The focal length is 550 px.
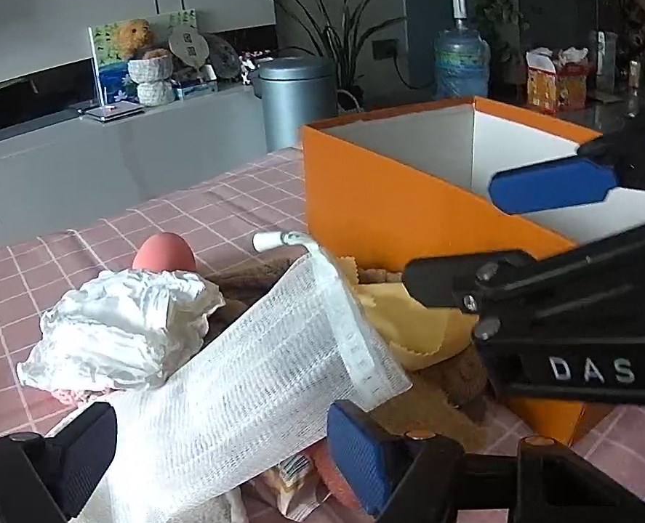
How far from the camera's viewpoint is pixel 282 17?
6.458 ft

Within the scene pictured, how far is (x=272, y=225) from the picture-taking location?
1.778 ft

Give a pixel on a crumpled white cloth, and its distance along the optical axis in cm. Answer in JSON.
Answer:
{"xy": [125, 336], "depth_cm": 27.3}

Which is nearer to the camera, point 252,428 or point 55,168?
point 252,428

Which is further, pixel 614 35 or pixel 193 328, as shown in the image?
pixel 614 35

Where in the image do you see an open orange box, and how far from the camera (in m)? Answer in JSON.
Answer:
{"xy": [379, 191], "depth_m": 0.367}

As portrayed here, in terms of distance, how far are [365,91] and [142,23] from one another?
1.122 m

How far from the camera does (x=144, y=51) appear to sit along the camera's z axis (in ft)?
5.149

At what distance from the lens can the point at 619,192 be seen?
41.1 cm

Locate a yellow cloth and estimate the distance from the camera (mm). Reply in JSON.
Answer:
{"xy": [409, 322], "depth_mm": 286}

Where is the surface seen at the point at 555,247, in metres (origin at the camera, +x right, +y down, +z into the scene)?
(0.115, -0.008, 0.248)

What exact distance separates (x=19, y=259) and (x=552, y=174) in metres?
0.507

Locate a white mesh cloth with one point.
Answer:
(241, 402)

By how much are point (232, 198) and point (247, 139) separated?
1.241 meters

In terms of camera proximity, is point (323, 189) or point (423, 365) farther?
point (323, 189)

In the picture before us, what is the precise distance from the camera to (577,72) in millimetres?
2501

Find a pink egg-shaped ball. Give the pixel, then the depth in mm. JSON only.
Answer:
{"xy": [165, 253], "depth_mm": 413}

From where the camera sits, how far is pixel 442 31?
2.408m

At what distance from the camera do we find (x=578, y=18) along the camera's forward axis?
9.125ft

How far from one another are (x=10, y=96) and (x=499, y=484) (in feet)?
5.896

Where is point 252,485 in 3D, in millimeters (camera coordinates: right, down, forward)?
(-33, 115, 261)

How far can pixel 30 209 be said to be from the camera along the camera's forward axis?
139.5cm
